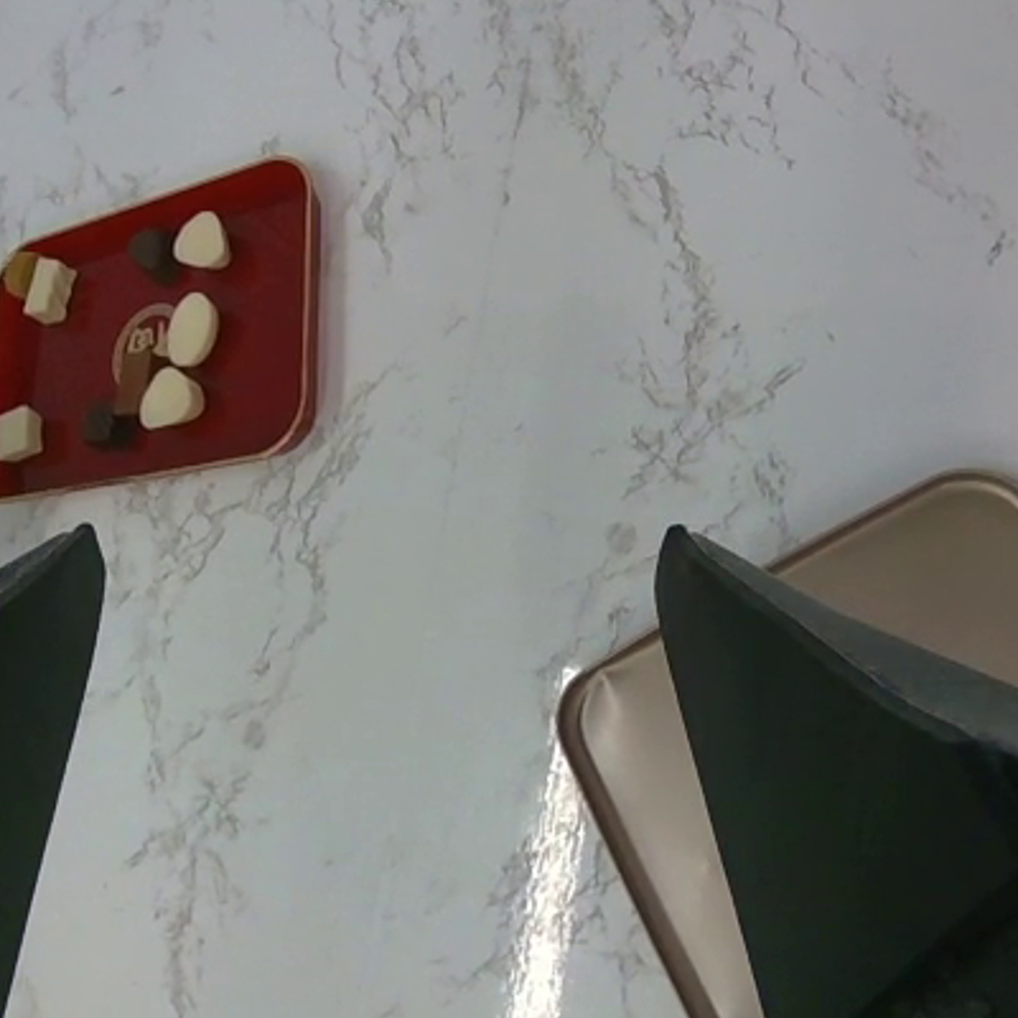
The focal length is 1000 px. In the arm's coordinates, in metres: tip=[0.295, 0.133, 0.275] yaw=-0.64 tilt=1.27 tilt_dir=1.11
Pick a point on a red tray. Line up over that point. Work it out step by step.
Red tray: pixel (258, 377)
Spot straight below the gripper: (737, 689)
Offset right in the picture: about -0.219 m
Offset up in the picture: about 0.167 m
Picture right, in the arm's axes = (cos(yaw), sin(yaw)) = (cos(-0.64), sin(-0.64)) = (0.802, -0.597)
Picture up, in the arm's axes = (-sin(yaw), cos(yaw)) = (0.597, 0.802)
Move = offset right * picture right + offset up * picture up = -0.219 * (0.802, -0.597) + 0.167 * (0.597, 0.802) = (-0.076, 0.265) m
Target = tip + move = (0.295, 0.133) + (-0.076, 0.265) = (0.219, 0.398) m
Length of the move = sqrt((-0.076)^2 + 0.265^2) = 0.276 m
Lined up before moving (within 0.02 m)? 0.276 >= 0.02, so no
